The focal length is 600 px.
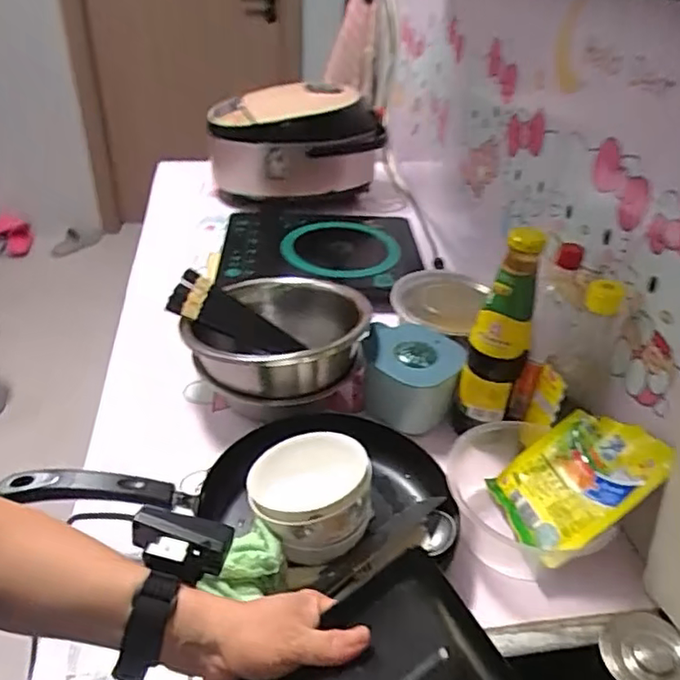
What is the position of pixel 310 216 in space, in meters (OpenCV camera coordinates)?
(-0.054, -0.228, 1.119)

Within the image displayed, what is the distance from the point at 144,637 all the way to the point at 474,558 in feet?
1.131

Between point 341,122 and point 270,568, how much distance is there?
35.76 inches

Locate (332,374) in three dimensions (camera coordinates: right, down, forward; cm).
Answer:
(-1.0, 4.4, 76.8)

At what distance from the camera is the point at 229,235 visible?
42.97 inches

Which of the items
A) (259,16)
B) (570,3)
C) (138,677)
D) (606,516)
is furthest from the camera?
(259,16)

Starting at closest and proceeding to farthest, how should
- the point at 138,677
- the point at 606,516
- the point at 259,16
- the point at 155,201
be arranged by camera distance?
the point at 138,677
the point at 606,516
the point at 155,201
the point at 259,16

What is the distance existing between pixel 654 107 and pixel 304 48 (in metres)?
1.719

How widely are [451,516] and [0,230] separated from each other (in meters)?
2.480

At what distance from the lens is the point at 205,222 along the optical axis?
3.897 ft

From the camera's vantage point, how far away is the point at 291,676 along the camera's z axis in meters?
0.378

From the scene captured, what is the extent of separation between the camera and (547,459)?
2.069ft

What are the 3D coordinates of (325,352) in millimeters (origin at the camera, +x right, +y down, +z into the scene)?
(-16, 14, 668)

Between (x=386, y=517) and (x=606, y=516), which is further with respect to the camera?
(x=386, y=517)

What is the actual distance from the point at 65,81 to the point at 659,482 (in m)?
2.531

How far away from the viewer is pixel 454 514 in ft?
2.045

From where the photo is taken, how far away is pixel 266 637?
378mm

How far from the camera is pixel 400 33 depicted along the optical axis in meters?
1.257

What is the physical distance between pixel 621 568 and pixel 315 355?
367mm

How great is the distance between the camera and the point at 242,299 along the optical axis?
0.829m

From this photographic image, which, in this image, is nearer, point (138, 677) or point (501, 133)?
point (138, 677)

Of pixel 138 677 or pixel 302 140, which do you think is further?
pixel 302 140

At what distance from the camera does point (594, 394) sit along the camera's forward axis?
2.149ft
